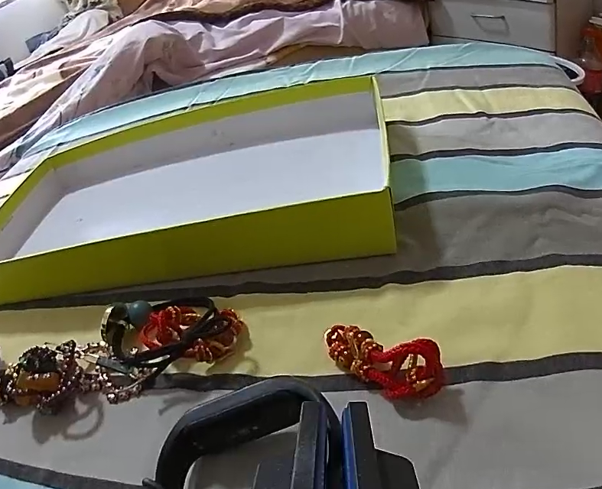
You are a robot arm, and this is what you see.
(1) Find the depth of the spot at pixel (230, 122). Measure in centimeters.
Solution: 34 centimeters
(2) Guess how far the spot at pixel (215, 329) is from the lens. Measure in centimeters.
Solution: 18 centimeters
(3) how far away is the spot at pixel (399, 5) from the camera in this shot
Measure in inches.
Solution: 46 inches
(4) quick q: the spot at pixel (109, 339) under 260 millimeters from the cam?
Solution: Yes
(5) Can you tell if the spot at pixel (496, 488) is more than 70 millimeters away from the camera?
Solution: Yes
